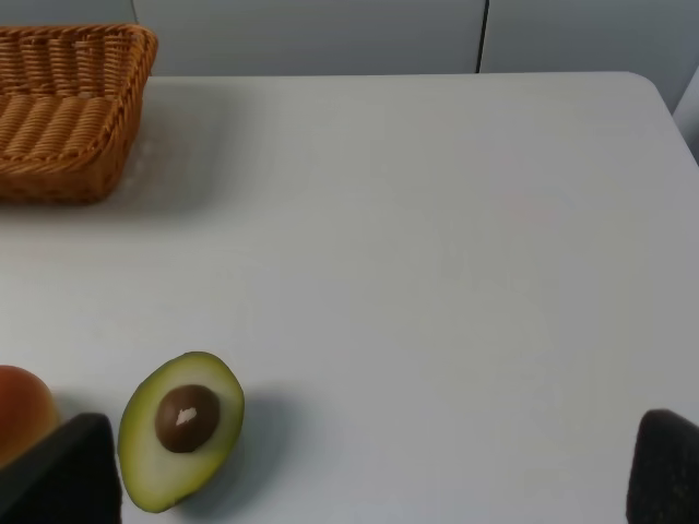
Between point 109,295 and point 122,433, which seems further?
point 109,295

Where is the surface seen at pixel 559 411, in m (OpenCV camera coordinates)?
(0.130, 0.092, 0.420)

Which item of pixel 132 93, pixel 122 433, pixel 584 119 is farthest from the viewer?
pixel 584 119

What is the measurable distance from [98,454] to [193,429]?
0.864ft

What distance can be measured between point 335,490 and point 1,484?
311 mm

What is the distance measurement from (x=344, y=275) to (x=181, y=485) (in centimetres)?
19.3

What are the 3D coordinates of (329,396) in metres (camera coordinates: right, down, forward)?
(-0.015, 0.085, 0.426)

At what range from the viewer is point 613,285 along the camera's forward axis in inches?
19.16

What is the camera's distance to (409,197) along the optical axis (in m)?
0.546

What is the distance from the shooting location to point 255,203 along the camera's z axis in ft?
1.775

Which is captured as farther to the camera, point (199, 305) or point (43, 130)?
point (43, 130)

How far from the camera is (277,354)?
1.466ft

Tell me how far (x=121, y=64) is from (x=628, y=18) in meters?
0.515

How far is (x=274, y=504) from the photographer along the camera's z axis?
0.380 m

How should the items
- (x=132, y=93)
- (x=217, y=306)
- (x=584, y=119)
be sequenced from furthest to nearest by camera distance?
(x=584, y=119) → (x=132, y=93) → (x=217, y=306)

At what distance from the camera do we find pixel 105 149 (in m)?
0.493

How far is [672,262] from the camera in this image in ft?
1.644

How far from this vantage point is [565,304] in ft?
1.559

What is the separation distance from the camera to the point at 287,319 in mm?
466

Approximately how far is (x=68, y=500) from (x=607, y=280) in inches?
17.78

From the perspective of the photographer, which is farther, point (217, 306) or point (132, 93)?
point (132, 93)

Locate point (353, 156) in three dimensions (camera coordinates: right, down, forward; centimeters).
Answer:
(0.1, -9.3, 58.0)

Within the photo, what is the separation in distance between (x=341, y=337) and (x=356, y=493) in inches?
4.27
